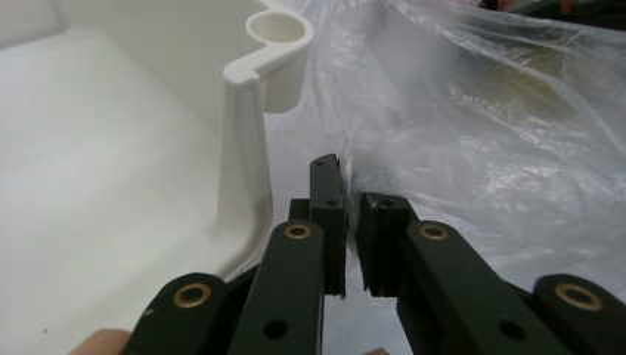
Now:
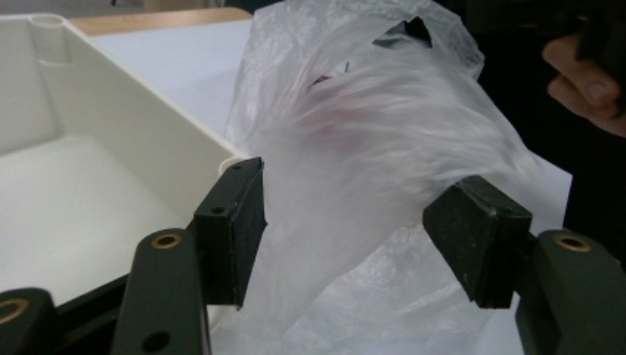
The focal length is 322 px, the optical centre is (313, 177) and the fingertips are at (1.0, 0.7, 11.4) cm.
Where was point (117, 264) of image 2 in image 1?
[135, 186]
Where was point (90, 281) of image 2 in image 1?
[101, 202]
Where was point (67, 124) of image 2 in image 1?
[71, 15]
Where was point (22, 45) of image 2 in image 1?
out of view
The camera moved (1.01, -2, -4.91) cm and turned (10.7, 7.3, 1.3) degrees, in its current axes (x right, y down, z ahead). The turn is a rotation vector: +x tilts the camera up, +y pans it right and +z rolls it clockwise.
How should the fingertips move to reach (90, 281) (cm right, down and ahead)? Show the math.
In image 1: (101, 202)
Lens distortion: small
With the camera's turn undone = (101, 202) rotated by (-10.7, -7.3, -1.3) degrees = (28, 276)
Shift in x = 28 - 90 = -62 px
Pixels from centre = 28 - 313 = -285 px
Depth = (focal length · move right - pixels from centre · move ahead) / shift = (322 · 1.01 - (-285) · (-4.91)) / (-62) = (325.22 - 1399.35) / (-62) = -1074.13 / (-62) = 17.3 cm
Right of the camera ≈ -12.1 cm
Down from the camera ≈ 5.7 cm
From the fingertips = (right, down, depth) - fingertips = (-12.1, 5.7, 17.3) - (1.0, 0.7, 11.4) = (-13.1, 5.0, 5.9) cm
Would the fingertips close on that exact spot? no
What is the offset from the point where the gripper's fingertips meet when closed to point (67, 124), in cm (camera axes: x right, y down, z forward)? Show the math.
In image 1: (71, 15)
Lens distortion: small
With the camera's turn undone = (71, 15) rotated by (-10.7, -7.3, -1.3) degrees = (19, 78)
Shift in x = 19 - 67 = -48 px
Pixels from centre = 19 - 313 = -294 px
Depth = (focal length · move right - pixels from centre · move ahead) / shift = (322 · 1.01 - (-294) · (-4.91)) / (-48) = (325.22 - 1443.54) / (-48) = -1118.32 / (-48) = 23.3 cm
Right of the camera ≈ -18.0 cm
Down from the camera ≈ -3.9 cm
From the fingertips = (right, down, depth) - fingertips = (-18.0, -3.9, 23.3) - (1.0, 0.7, 11.4) = (-19.0, -4.6, 11.9) cm
Would the fingertips close on that exact spot? no
